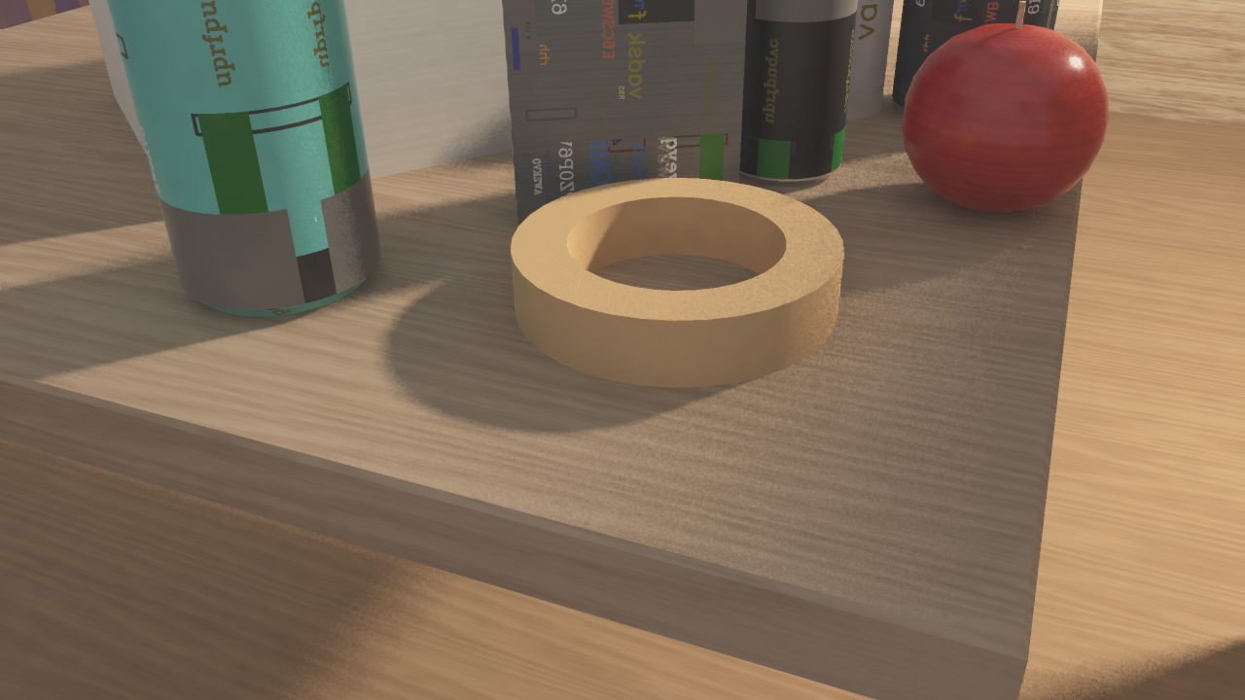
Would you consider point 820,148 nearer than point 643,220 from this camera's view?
No

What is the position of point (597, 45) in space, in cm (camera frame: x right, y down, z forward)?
(-0.9, -11.5, 39.5)

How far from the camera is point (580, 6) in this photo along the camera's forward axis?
387 mm

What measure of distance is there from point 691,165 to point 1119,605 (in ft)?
3.189

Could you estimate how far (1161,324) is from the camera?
1693mm

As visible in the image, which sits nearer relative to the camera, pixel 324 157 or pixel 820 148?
pixel 324 157

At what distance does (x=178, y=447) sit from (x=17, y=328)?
96mm

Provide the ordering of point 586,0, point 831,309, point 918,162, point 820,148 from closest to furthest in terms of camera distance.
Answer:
point 831,309
point 586,0
point 918,162
point 820,148

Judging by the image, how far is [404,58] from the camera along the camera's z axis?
46.4 cm

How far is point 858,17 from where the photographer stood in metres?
0.516

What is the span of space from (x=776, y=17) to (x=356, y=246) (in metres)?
0.193

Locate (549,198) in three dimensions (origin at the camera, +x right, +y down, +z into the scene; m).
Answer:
(-0.030, -0.061, 0.424)

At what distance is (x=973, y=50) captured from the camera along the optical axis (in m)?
0.405

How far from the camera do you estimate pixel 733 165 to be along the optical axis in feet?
1.399

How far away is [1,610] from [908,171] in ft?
3.767

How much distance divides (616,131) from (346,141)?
108 millimetres

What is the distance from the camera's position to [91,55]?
669mm

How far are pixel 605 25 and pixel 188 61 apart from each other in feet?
0.489

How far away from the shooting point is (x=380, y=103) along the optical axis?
46.8 cm

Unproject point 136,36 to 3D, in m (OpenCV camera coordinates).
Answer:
(-0.148, -0.095, 0.320)

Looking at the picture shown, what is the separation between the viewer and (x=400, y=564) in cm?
123.5

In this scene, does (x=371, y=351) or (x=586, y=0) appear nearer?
(x=371, y=351)

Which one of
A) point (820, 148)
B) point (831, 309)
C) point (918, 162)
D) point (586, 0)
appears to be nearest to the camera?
point (831, 309)
